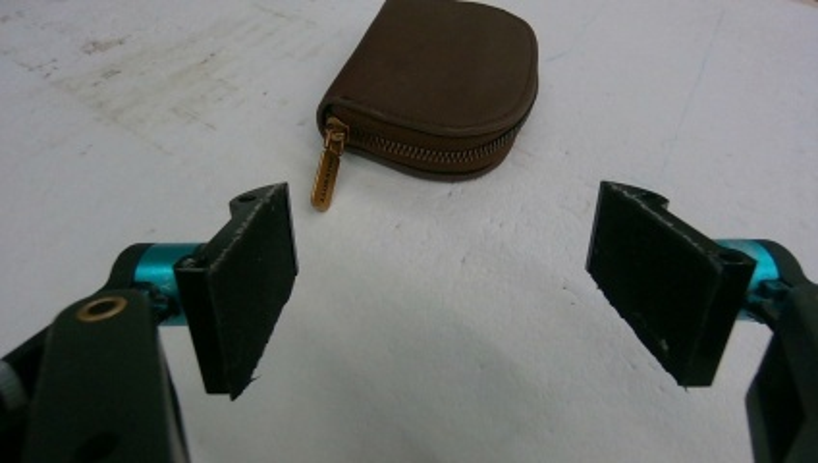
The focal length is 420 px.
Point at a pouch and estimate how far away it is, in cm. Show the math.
Position in the image: (438, 81)
Endpoints: (319, 105), (531, 105)
Span in pixels = 531 − 319 = 212 px
Real span ≈ 8.7 cm
Distance = focal length × real span ÷ span in pixels = 420 × 8.7 ÷ 212 = 17.2 cm
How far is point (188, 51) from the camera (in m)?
0.231
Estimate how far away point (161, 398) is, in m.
0.049
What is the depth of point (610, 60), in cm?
24.2
